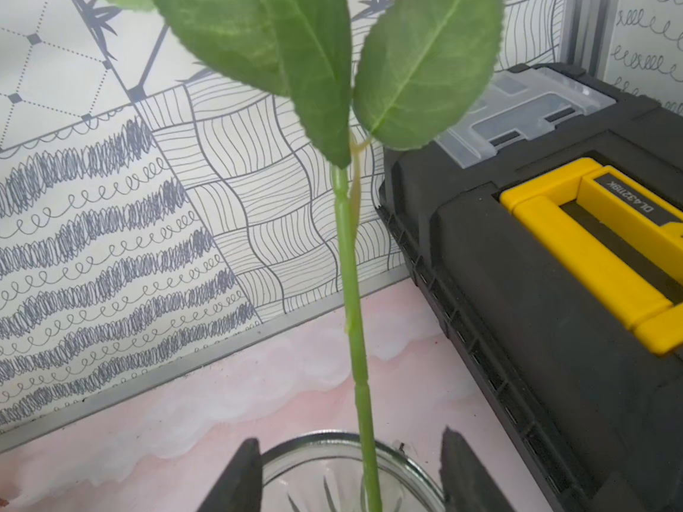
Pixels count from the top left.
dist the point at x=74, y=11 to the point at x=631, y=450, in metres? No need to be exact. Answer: 0.39
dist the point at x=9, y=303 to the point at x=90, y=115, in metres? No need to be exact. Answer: 0.20
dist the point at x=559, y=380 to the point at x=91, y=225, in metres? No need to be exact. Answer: 0.37
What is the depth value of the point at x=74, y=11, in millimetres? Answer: 260
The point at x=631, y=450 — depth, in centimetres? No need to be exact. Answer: 17
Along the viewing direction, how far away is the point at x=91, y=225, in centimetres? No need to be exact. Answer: 35
